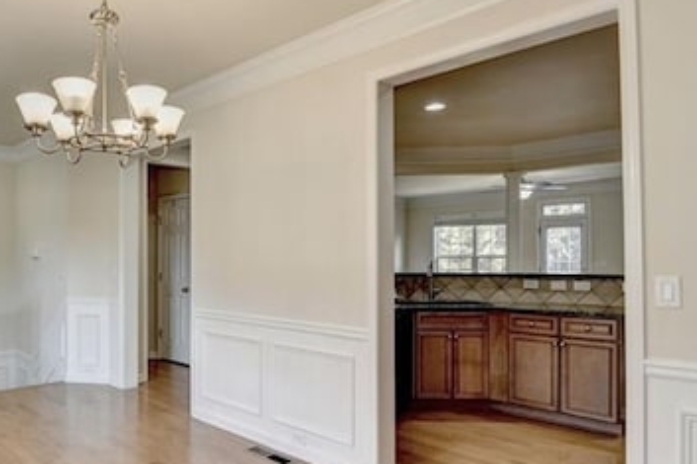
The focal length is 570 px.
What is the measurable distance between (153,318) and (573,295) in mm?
4862

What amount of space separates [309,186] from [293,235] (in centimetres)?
35

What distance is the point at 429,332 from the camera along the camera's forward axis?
5.40 meters

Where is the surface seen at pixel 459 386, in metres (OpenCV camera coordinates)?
(0.95, 1.41, 5.36)

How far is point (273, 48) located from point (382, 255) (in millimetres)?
1565

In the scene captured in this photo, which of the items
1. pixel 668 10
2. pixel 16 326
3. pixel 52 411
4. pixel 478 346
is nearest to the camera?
pixel 668 10

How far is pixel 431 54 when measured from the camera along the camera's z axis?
3.20 m

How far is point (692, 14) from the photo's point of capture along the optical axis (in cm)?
248

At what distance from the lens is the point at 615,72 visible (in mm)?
4245

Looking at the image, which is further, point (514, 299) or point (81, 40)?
point (514, 299)

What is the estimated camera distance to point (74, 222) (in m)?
5.72

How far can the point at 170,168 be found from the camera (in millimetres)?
7325

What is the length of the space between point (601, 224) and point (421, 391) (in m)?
2.26

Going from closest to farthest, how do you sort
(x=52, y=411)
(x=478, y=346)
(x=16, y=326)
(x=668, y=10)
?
(x=668, y=10), (x=52, y=411), (x=478, y=346), (x=16, y=326)

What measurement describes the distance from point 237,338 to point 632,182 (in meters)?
2.73

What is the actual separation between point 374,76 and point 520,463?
2625 mm

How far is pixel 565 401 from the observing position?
4.93 metres

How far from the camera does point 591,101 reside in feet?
16.0

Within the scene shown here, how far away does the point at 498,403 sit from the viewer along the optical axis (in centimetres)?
529

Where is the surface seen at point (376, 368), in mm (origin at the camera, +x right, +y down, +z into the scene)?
(140, 793, 3344)

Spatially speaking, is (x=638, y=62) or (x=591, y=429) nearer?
(x=638, y=62)

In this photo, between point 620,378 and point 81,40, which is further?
point 620,378

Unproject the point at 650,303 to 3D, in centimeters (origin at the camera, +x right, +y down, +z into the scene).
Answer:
(116, 29, 250)
